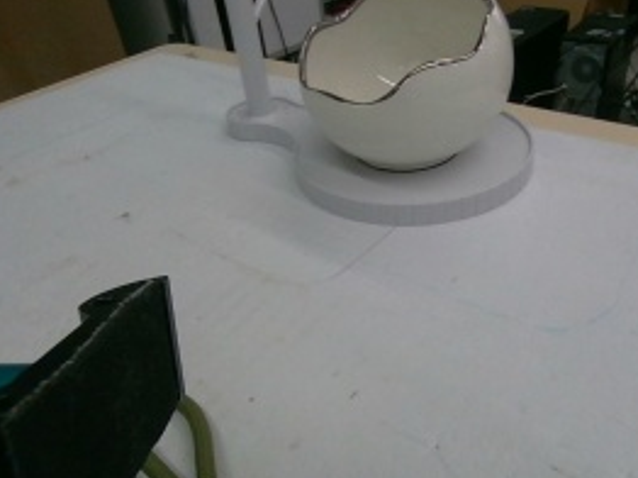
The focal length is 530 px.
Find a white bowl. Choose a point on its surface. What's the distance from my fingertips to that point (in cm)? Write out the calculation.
Where the fingertips would meet: pixel (414, 305), depth ≈ 11.2 cm
White bowl: pixel (410, 108), depth ≈ 28.9 cm
Forward = object depth - fingertip depth = 28.9 - 11.2 = 17.7 cm
Right of the fingertips ≈ 1.2 cm
Down from the fingertips ≈ -9.7 cm
Straight-line distance = √(forward² + right² + down²) = √(17.7² + 1.2² + (-9.7)²) = 20.2 cm
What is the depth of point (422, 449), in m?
0.205
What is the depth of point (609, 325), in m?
0.247
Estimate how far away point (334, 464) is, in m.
0.202
